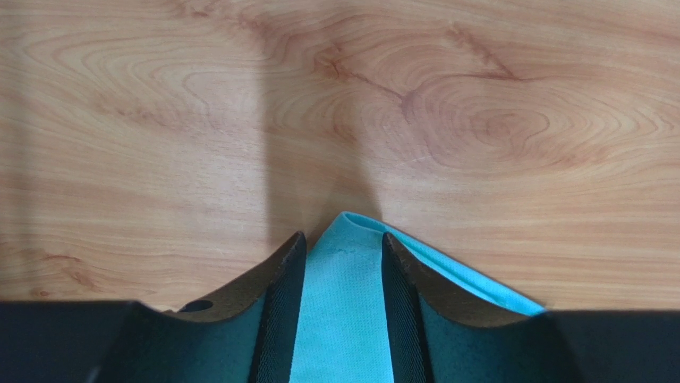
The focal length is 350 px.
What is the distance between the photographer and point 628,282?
183mm

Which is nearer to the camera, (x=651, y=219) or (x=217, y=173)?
(x=217, y=173)

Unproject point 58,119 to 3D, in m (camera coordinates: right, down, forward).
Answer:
(-0.104, -0.027, 0.124)

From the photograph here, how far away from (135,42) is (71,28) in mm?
20

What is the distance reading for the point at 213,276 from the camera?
0.157m

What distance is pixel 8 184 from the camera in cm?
13.1

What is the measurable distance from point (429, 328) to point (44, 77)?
147 millimetres

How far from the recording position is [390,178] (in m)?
0.146

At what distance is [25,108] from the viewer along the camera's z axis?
0.121m

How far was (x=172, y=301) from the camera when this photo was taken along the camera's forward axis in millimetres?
160

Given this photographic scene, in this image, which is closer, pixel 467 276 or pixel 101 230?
pixel 101 230

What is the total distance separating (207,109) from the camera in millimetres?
127

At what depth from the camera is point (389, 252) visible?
11.7 centimetres

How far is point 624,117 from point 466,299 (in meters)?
0.126

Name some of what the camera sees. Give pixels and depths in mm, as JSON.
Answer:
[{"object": "mint cloth", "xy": [342, 304], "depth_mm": 164}]

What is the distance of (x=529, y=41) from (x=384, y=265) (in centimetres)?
10.0

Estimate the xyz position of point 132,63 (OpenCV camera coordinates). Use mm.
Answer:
(-74, -46, 119)
